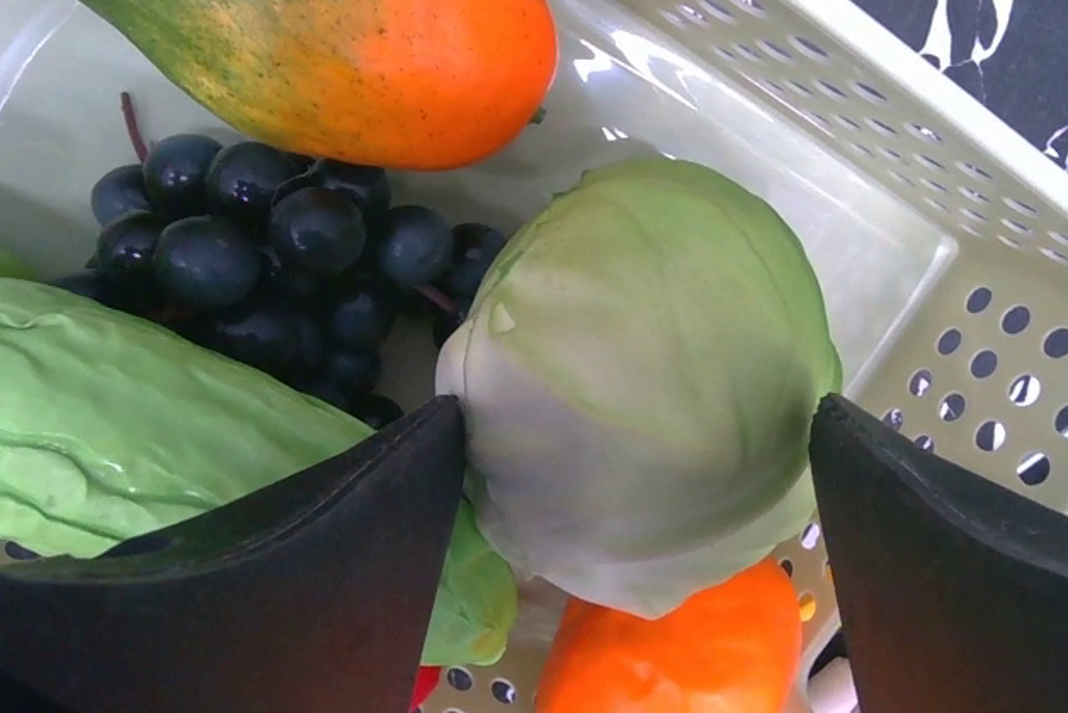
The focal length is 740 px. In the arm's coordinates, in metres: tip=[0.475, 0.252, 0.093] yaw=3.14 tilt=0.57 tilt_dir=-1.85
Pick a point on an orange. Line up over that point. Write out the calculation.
Orange: at (687, 652)
Going straight down, the gripper lands at: (634, 406)
Error right in the picture ~ 0.013 m
Error up in the picture ~ -0.070 m
Picture right, in the arm's axes = (cos(yaw), sin(yaw)) = (cos(3.14), sin(3.14)) = (-1.000, 0.002)
Picture up, in the arm's axes = (-sin(yaw), cos(yaw)) = (-0.002, -1.000)
Move = error right * picture right + error up * picture up = 0.013 * (-1.000, 0.002) + (-0.070) * (-0.002, -1.000) = (-0.013, 0.070) m
Target = tip + move = (0.475, 0.252) + (-0.013, 0.070) = (0.462, 0.322) m
Length of the move = sqrt((-0.013)**2 + 0.070**2) = 0.071 m
Lined up before the move (within 0.02 m)? 0.071 >= 0.02, so no
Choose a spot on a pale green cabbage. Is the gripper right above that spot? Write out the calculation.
Pale green cabbage: at (643, 358)
Going straight down, the gripper lands at: (634, 406)
Error right in the picture ~ -0.002 m
Error up in the picture ~ 0.019 m
Picture right, in the arm's axes = (cos(yaw), sin(yaw)) = (cos(3.14), sin(3.14)) = (-1.000, 0.002)
Picture up, in the arm's axes = (-sin(yaw), cos(yaw)) = (-0.002, -1.000)
Move = error right * picture right + error up * picture up = -0.002 * (-1.000, 0.002) + 0.019 * (-0.002, -1.000) = (0.002, -0.019) m
Target = tip + move = (0.475, 0.252) + (0.002, -0.019) = (0.477, 0.233) m
Length of the move = sqrt(0.002**2 + (-0.019)**2) = 0.019 m
Lined up (within 0.02 m)? 0.019 < 0.02, so yes
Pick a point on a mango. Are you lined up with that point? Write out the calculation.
Mango: at (347, 16)
Going straight down, the gripper lands at: (634, 406)
Error right in the picture ~ -0.048 m
Error up in the picture ~ 0.074 m
Picture right, in the arm's axes = (cos(yaw), sin(yaw)) = (cos(3.14), sin(3.14)) = (-1.000, 0.002)
Picture up, in the arm's axes = (-sin(yaw), cos(yaw)) = (-0.002, -1.000)
Move = error right * picture right + error up * picture up = -0.048 * (-1.000, 0.002) + 0.074 * (-0.002, -1.000) = (0.048, -0.074) m
Target = tip + move = (0.475, 0.252) + (0.048, -0.074) = (0.523, 0.178) m
Length of the move = sqrt(0.048**2 + (-0.074)**2) = 0.088 m
Lined up (within 0.02 m)? 0.088 >= 0.02, so no
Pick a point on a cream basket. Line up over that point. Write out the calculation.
Cream basket: at (943, 288)
Going straight down, the gripper lands at: (634, 406)
Error right in the picture ~ 0.109 m
Error up in the picture ~ -0.001 m
Picture right, in the arm's axes = (cos(yaw), sin(yaw)) = (cos(3.14), sin(3.14)) = (-1.000, 0.002)
Picture up, in the arm's axes = (-sin(yaw), cos(yaw)) = (-0.002, -1.000)
Move = error right * picture right + error up * picture up = 0.109 * (-1.000, 0.002) + (-0.001) * (-0.002, -1.000) = (-0.109, 0.001) m
Target = tip + move = (0.475, 0.252) + (-0.109, 0.001) = (0.366, 0.253) m
Length of the move = sqrt((-0.109)**2 + 0.001**2) = 0.109 m
Lined up before the move (within 0.02 m)? 0.109 >= 0.02, so no
